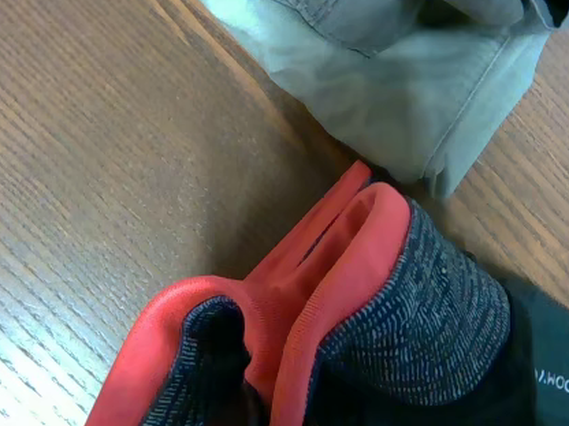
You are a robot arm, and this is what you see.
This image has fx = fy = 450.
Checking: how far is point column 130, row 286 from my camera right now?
It's 19.0 centimeters away.
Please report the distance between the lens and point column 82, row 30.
20.1 centimeters.
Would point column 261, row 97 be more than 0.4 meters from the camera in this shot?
no
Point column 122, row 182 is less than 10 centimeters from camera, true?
no
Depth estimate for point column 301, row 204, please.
21.5 centimeters, roughly.
